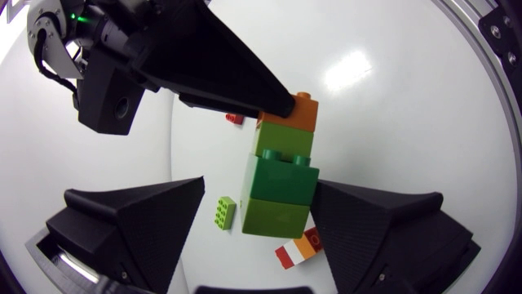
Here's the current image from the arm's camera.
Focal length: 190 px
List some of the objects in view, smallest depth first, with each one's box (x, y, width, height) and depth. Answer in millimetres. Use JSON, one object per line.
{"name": "lime green toy brick", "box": [241, 196, 68, 42], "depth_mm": 83}
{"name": "lime green toy brick", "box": [243, 149, 76, 57], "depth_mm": 84}
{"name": "lime green toy brick", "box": [253, 122, 60, 40], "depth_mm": 100}
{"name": "red toy brick", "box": [303, 227, 20, 25], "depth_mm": 189}
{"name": "red toy brick", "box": [275, 247, 19, 23], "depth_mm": 198}
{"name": "lime green toy brick", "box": [215, 197, 21, 33], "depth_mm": 324}
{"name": "red toy brick", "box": [226, 114, 18, 11], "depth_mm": 342}

